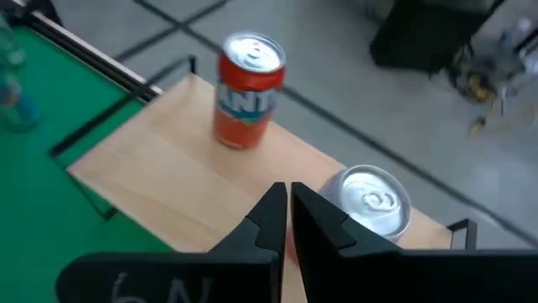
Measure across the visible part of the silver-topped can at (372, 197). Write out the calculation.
Real size ≈ 5.9 cm
Edge pixels: (339, 173), (409, 224)
Size in pixels = sqrt((409 - 339)^2 + (224 - 173)^2) = 87 px
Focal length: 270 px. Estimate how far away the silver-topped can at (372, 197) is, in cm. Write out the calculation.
Depth = focal length * real size / size in pixels = 270 * 5.9 / 87 = 18.3 cm
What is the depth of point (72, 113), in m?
0.471
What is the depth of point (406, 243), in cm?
31.5
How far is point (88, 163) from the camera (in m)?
0.282
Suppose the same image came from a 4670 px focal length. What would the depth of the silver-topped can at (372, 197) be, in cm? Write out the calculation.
Depth = focal length * real size / size in pixels = 4670 * 5.9 / 87 = 316.7 cm
